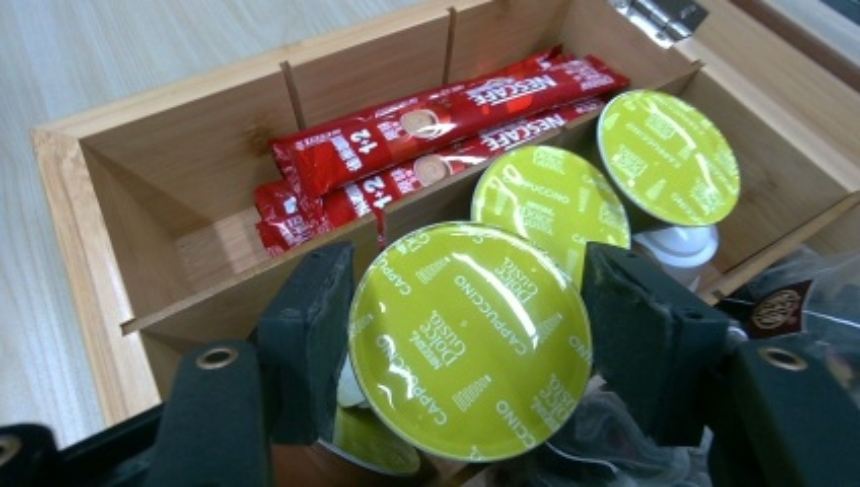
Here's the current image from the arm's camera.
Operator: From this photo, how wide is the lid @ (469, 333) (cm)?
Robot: Around 4.7 cm, I'd say.
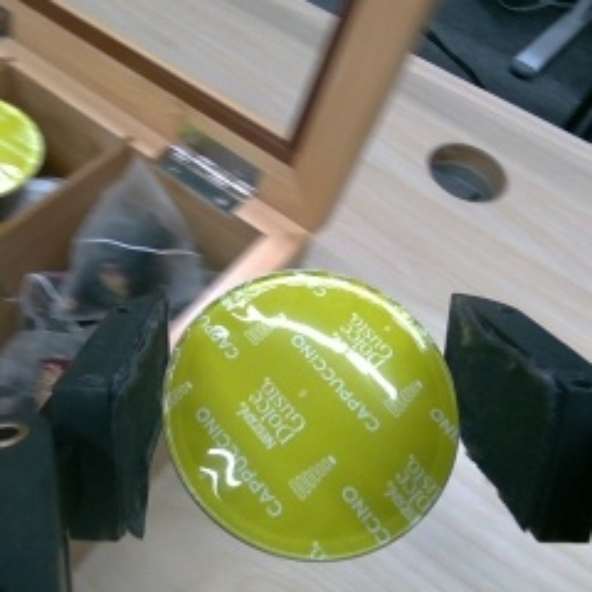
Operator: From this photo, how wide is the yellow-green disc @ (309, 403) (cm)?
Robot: Around 4.6 cm, I'd say.
